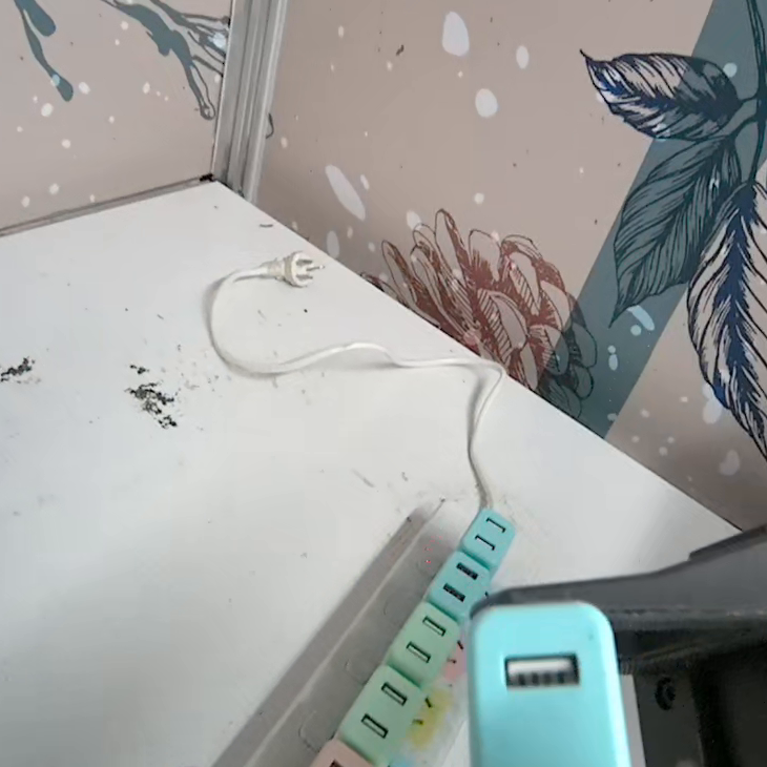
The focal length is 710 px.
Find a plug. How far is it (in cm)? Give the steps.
Position in the image: (547, 727)
Edges: (471, 751), (627, 743)
Apparent span = sqrt((627 - 471)^2 + (751 - 743)^2) = 156 px
True span ≈ 2.6 cm
Distance = focal length * true span / apparent span = 710 * 2.6 / 156 = 11.8 cm
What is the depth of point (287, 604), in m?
0.43
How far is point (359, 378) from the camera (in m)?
0.61
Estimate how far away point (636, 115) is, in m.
0.59
